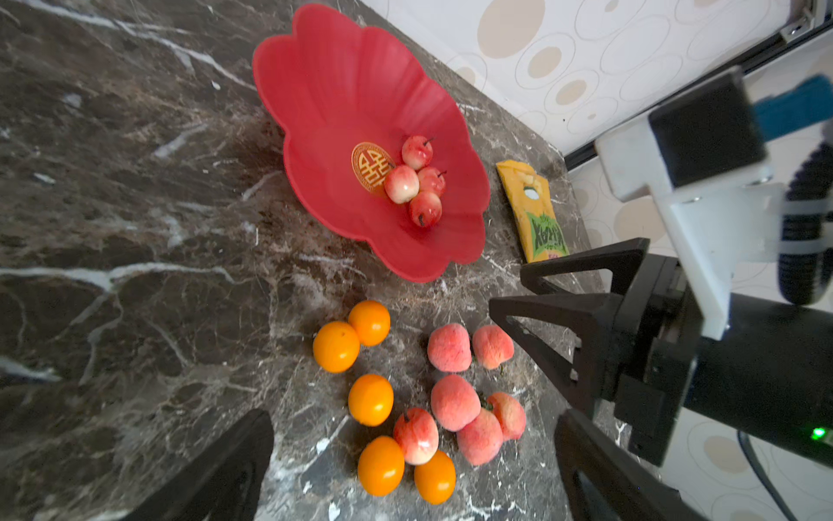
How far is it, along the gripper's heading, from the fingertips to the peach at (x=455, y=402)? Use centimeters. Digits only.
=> 10.5
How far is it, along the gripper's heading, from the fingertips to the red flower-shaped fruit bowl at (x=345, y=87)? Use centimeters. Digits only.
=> 27.9
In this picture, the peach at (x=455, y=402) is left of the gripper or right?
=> right
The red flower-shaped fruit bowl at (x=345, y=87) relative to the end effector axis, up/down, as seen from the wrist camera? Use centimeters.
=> 10.1 up
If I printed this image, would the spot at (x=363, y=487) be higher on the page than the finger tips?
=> no
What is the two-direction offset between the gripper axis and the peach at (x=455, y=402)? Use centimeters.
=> 3.7 right, 12.2 down
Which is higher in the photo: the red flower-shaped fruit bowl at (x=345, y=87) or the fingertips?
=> the red flower-shaped fruit bowl at (x=345, y=87)
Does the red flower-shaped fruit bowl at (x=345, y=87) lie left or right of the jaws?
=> left
